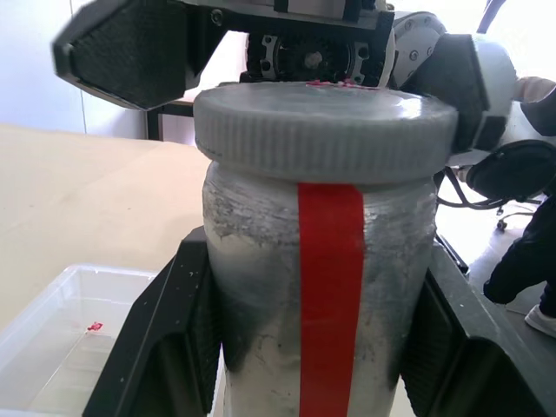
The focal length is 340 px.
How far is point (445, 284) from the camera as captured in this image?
0.213ft

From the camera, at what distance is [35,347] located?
20.5 centimetres

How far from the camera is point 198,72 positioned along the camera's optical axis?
11.2cm

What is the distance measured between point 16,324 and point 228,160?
0.771 ft

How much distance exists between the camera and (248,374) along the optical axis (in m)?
0.070

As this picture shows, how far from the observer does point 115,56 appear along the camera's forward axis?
7.4 centimetres

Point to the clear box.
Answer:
(61, 343)

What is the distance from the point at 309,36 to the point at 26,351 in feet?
0.759

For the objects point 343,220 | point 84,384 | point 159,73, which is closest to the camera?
point 343,220

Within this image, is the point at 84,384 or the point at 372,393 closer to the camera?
the point at 372,393

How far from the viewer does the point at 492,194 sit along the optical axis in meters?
0.287

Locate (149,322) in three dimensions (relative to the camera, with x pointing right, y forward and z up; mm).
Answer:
(-22, 60, -20)

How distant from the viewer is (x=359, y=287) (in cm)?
5.8

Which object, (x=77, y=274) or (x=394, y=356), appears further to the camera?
(x=77, y=274)

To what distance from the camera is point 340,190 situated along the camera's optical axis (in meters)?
0.055

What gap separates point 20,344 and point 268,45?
222 mm

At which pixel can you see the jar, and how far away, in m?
(319,295), 0.058 m

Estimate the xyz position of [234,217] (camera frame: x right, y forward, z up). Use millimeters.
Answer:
(-7, 59, -1)
